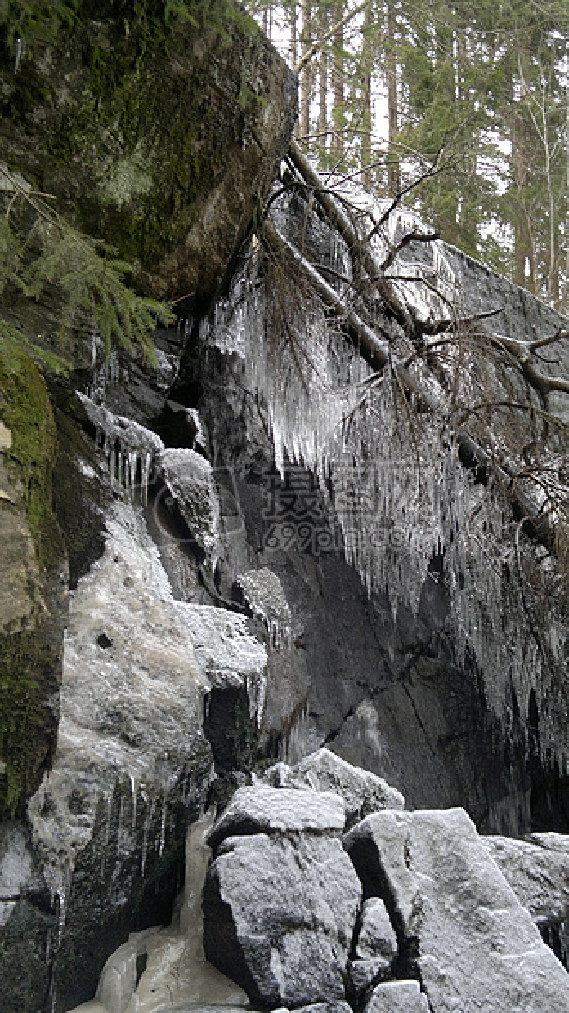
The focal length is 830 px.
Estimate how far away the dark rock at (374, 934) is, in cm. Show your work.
Edge pixels: (375, 897), (375, 959)
True size ≈ 23.7 cm
Size in the image = 959 − 897 = 62 px
Depth = focal length × true size / size in the image = 830 × 23.7 / 62 = 317.3 cm
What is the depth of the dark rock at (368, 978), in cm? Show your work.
Edge pixels: (349, 994), (389, 962)
True size ≈ 18.8 cm
Size in the image = √((389 − 349)² + (994 − 962)²) = 51 px
Depth = focal length × true size / size in the image = 830 × 18.8 / 51 = 306.0 cm
